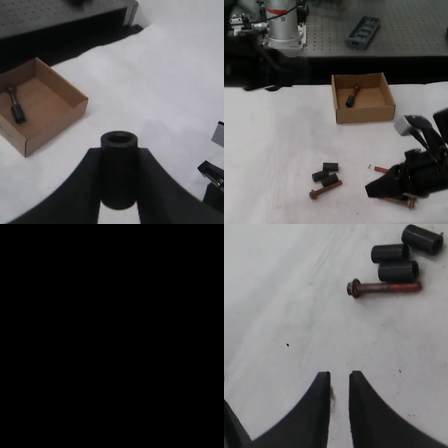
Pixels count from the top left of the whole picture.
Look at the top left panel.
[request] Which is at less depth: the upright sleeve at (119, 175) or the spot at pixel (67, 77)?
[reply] upright sleeve at (119, 175)
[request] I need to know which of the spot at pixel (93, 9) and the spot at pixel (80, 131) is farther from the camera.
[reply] spot at pixel (93, 9)
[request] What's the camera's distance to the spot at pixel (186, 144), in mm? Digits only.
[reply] 518
